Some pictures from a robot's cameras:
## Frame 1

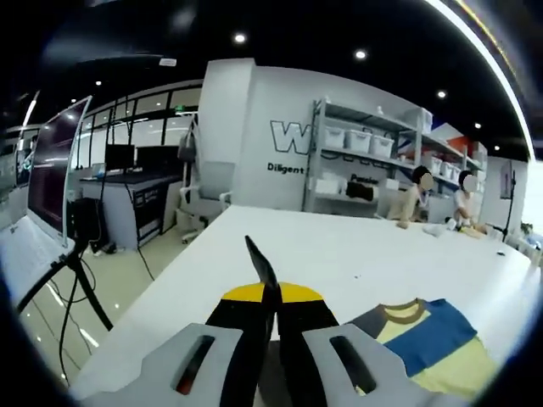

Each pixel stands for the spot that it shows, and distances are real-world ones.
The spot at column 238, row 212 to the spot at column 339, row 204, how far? 1.86 metres
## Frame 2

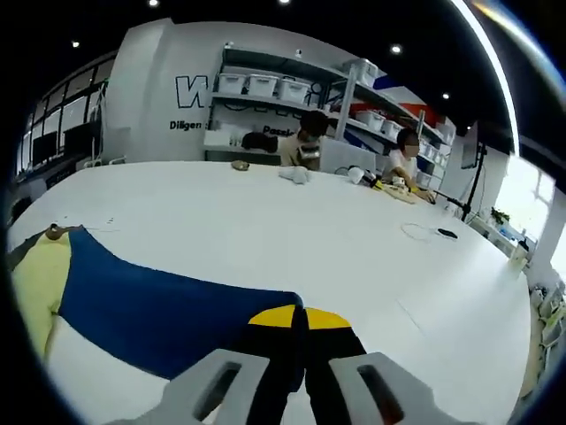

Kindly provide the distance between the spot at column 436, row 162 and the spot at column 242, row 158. 3.67 metres
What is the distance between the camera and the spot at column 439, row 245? 0.44 metres
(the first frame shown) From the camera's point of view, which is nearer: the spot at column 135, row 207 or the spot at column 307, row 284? the spot at column 307, row 284
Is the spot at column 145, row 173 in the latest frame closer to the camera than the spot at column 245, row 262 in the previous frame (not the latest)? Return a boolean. false
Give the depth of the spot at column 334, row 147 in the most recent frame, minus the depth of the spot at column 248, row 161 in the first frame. -1.48 metres
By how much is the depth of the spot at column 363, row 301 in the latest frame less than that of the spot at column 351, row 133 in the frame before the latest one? 1.63 metres
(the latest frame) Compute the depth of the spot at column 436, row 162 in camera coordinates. 2.89 metres
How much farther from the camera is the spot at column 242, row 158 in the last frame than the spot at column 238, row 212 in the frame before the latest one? 1.19 metres
